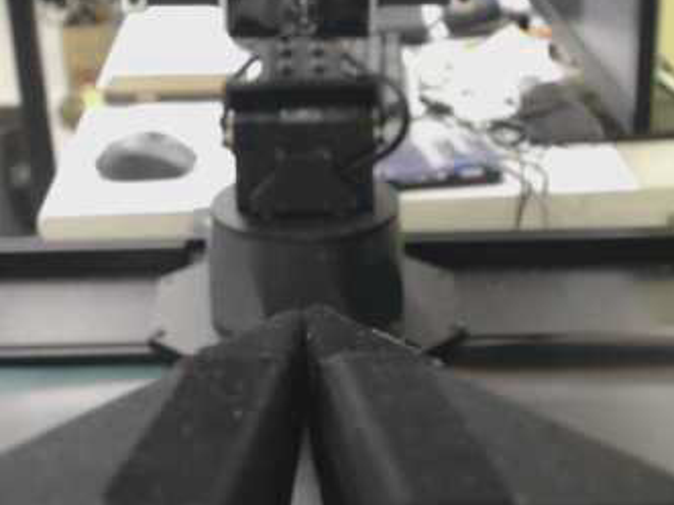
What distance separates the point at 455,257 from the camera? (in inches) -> 35.7 in.
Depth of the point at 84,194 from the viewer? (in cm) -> 111.4 cm.
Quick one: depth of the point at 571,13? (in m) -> 1.276 m.
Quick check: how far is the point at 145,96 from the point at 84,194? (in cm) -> 26.1 cm.
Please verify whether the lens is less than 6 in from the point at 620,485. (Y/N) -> Y.
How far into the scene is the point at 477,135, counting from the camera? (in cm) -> 125.3 cm.
